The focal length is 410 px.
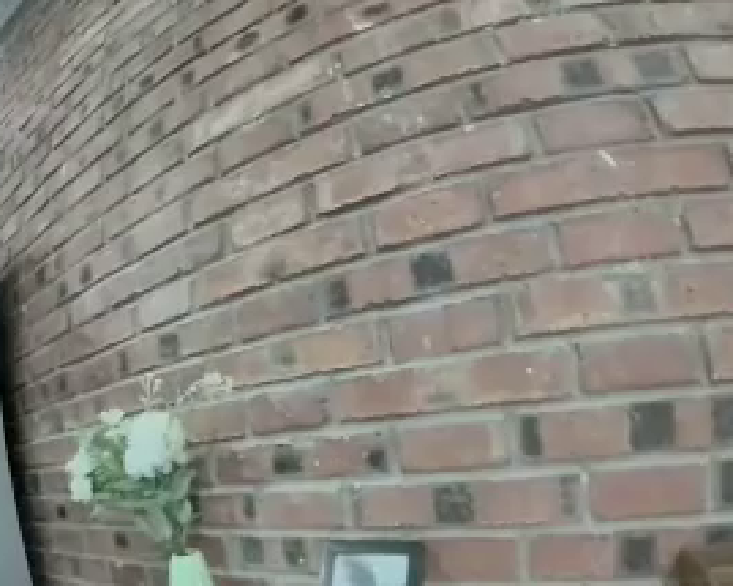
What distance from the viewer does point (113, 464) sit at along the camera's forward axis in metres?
0.384

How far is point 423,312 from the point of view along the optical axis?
419mm

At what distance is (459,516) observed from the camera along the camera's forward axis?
35.7 centimetres

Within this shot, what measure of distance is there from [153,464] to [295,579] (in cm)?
22.0

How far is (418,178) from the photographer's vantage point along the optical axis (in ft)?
1.486

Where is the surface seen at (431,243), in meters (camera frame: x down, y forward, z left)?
(-0.050, 0.434, -0.065)

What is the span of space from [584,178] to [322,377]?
32.8 cm

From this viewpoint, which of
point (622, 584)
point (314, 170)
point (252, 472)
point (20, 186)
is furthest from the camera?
point (20, 186)

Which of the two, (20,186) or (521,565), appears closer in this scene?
(521,565)

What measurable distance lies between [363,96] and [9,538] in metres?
0.900

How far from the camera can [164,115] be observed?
62.2 centimetres

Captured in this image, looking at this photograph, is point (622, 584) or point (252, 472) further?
point (252, 472)

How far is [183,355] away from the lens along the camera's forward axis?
1.689ft

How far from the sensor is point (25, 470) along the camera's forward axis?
24.76 inches

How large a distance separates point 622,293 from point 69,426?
32.09 inches

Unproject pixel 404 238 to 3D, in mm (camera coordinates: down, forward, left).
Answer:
(-56, 442, -39)

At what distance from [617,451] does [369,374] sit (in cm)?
24.9

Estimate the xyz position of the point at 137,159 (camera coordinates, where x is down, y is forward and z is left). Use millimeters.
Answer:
(-234, 629, 350)

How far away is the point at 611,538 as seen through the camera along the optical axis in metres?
0.307

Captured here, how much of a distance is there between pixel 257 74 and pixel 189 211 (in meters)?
0.207

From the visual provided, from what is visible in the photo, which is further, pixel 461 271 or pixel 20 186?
pixel 20 186

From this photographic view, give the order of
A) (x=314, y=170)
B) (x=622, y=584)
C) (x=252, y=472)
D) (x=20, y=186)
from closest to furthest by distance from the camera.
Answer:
(x=622, y=584) → (x=252, y=472) → (x=314, y=170) → (x=20, y=186)

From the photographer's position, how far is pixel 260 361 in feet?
1.547
